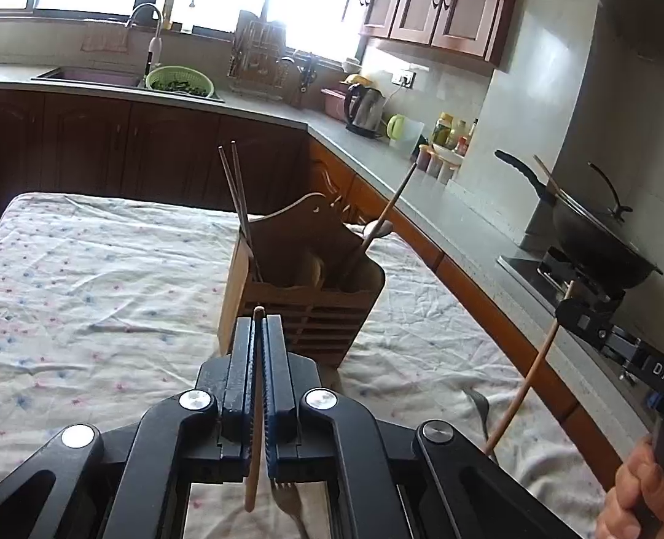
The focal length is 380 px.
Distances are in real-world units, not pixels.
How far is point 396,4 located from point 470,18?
1.578ft

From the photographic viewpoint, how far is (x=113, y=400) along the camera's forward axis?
0.29 m

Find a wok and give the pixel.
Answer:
(598, 245)

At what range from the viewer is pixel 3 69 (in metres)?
1.02

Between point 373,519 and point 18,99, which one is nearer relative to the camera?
point 373,519

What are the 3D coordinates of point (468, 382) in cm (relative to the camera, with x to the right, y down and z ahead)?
(20.2, 16.3, 50.7)

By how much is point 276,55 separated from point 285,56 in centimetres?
5.3

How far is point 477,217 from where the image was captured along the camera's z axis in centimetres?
108.0

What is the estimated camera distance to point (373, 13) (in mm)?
1516

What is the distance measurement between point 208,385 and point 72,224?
53.3 cm

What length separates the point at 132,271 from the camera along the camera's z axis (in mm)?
447

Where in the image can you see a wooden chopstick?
[257, 417]

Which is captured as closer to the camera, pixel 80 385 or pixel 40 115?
pixel 80 385

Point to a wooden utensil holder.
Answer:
[303,294]

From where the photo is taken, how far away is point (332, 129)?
1538 millimetres

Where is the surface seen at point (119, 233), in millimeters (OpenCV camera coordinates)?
(-317, -50, 504)

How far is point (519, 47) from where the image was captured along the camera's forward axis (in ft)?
3.06

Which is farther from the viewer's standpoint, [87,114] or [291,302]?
[87,114]

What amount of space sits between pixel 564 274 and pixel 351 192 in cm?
70.3

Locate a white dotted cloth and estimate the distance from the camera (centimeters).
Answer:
(76, 294), 37.3 centimeters

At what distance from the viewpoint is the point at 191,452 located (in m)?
0.07
